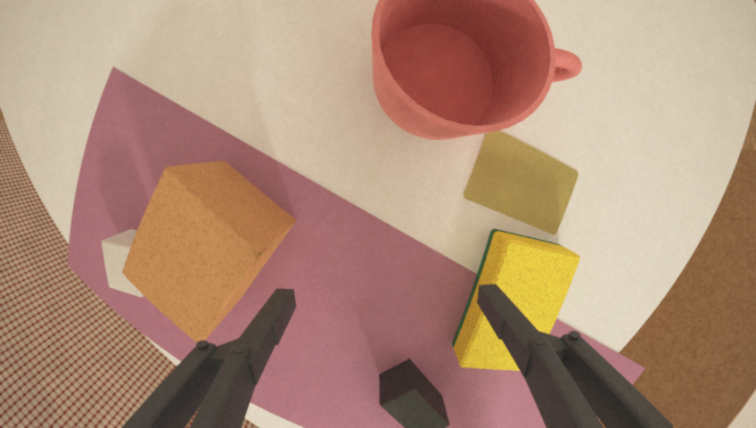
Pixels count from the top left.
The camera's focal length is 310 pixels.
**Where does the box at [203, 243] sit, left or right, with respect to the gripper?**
left

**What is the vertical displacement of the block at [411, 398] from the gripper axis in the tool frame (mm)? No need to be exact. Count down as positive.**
102

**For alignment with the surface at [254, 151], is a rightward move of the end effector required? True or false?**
false

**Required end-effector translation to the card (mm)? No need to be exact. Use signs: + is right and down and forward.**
99, -49, 73

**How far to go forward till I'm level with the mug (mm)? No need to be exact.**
71

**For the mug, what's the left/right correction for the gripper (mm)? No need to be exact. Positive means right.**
54

